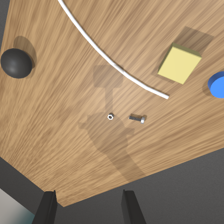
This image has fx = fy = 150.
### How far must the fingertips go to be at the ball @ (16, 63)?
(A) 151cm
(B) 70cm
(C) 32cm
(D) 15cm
C

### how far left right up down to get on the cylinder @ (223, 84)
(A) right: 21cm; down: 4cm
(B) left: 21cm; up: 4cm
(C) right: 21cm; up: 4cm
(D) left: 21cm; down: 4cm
C

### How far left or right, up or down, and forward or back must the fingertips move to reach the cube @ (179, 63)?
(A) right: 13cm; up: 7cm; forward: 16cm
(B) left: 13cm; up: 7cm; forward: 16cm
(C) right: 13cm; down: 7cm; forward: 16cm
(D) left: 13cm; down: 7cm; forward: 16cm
A

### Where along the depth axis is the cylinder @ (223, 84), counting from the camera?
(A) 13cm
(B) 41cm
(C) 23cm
C

